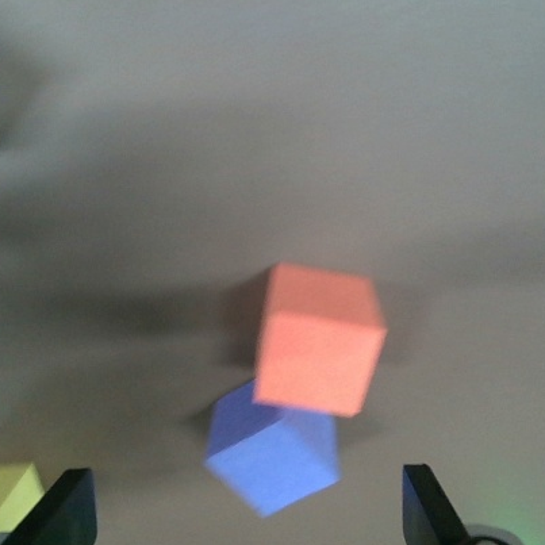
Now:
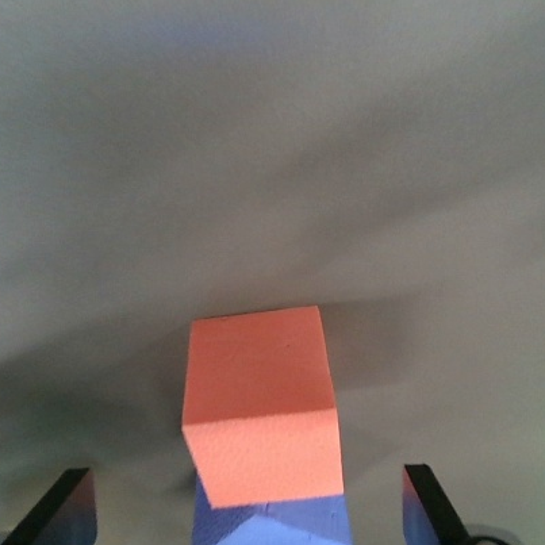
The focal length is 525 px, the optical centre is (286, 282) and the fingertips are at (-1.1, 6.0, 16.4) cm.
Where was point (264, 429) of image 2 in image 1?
[327, 330]
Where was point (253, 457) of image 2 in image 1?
[308, 354]
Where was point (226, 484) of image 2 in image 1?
[278, 374]
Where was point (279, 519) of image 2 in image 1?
[294, 433]
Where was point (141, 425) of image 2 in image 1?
[191, 348]
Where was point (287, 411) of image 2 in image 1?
[348, 321]
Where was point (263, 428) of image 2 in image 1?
[326, 329]
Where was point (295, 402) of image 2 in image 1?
[352, 320]
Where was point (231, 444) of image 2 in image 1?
[299, 335]
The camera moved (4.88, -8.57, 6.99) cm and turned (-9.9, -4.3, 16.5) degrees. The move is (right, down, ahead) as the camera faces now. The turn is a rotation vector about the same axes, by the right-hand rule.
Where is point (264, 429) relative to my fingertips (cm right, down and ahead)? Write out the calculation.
In image 1: (327, 330)
Lens distortion: small
Without the rotation = (327, 330) rotated by (9.9, 4.3, -16.5) degrees = (366, 221)
Disparity in y = 221 - 429 = -208 px
Pixels from centre = 221 - 282 = -61 px
Depth = (focal length · move down - pixels from centre · move ahead) / disparity = (525 · (-8.57) - (-61) · 6.99) / (-208) = (-4499.25 - (-426.39)) / (-208) = -4072.86 / (-208) = 19.6 cm
Right of the camera = (x - centre x) · depth / focal length = (264 - 286) · 19.6 / 525 = -0.8 cm
Down from the camera = (y - centre y) · depth / focal length = (429 - 282) · 19.6 / 525 = 5.5 cm
Offset = (right, down, depth) - fingertips = (-0.8, 5.5, 19.6) - (-1.1, 6.0, 16.4) = (0.3, -0.5, 3.2) cm
Between the fingers? no
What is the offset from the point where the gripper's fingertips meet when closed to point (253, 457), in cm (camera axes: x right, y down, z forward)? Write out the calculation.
In image 1: (308, 354)
Lens distortion: small
Without the rotation = (308, 354) rotated by (9.9, 4.3, -16.5) degrees = (354, 249)
Disparity in y = 249 - 457 = -208 px
Pixels from centre = 249 - 282 = -33 px
Depth = (focal length · move down - pixels from centre · move ahead) / disparity = (525 · (-8.57) - (-33) · 6.99) / (-208) = (-4499.25 - (-230.67)) / (-208) = -4268.58 / (-208) = 20.5 cm
Right of the camera = (x - centre x) · depth / focal length = (253 - 286) · 20.5 / 525 = -1.3 cm
Down from the camera = (y - centre y) · depth / focal length = (457 - 282) · 20.5 / 525 = 6.8 cm
Offset = (right, down, depth) - fingertips = (-1.3, 6.8, 20.5) - (-1.1, 6.0, 16.4) = (-0.2, 0.8, 4.1) cm
Between the fingers? no
